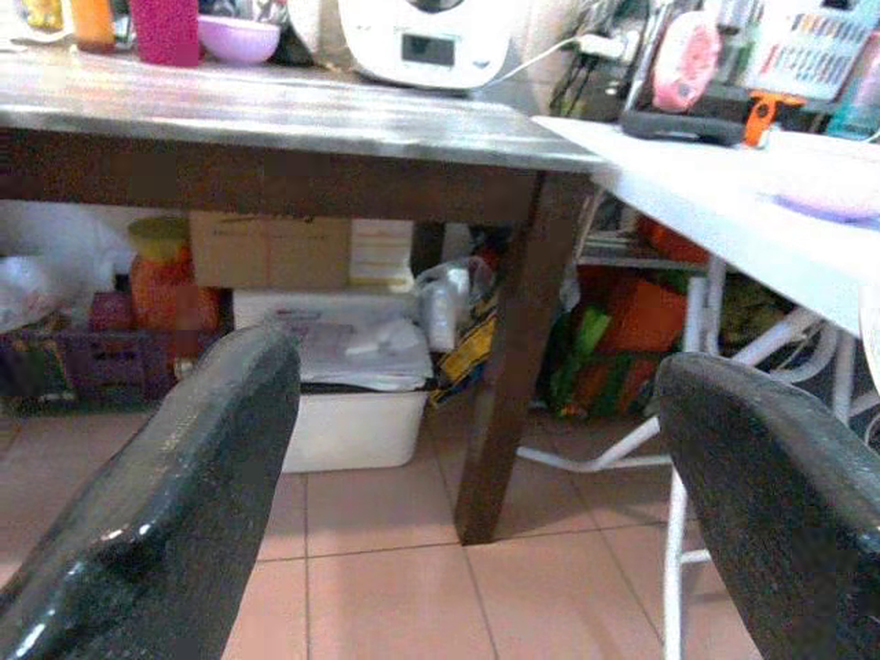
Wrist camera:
A grasp on the dark table leg at column 542, row 246 requires a jaw opening of about 7.3 centimetres.
From the lens, the dark table leg at column 542, row 246 is about 71.9 centimetres away.
